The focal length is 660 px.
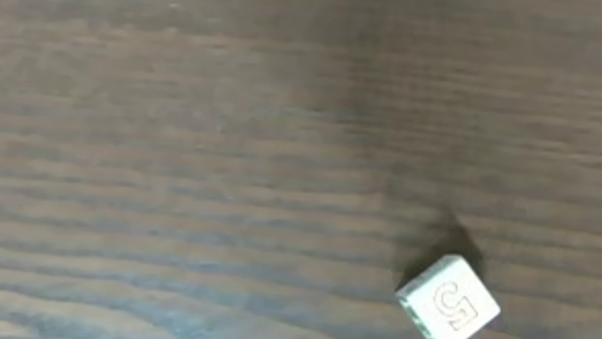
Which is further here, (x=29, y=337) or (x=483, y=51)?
(x=483, y=51)

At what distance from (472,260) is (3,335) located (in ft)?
0.700

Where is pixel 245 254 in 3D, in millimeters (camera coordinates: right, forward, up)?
(-25, 305, -39)

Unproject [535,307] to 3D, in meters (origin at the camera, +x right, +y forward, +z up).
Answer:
(0.112, 0.305, -0.066)

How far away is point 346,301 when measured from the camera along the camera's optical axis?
303mm

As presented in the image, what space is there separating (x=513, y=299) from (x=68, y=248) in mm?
206

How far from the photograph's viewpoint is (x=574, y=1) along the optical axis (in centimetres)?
32.6

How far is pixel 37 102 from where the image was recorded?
1.023 feet

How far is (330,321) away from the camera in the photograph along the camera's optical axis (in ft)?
0.991

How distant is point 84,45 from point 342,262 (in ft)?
0.515

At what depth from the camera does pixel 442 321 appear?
0.897 ft

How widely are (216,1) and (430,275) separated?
0.535 feet

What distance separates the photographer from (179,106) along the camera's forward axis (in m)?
0.313

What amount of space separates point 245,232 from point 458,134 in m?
0.112

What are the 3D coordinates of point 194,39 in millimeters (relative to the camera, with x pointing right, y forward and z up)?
(-50, 318, 61)

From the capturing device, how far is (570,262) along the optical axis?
1.012 ft

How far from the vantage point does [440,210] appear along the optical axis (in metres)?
0.310

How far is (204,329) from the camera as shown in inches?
11.82

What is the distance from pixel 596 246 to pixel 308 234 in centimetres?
14.0
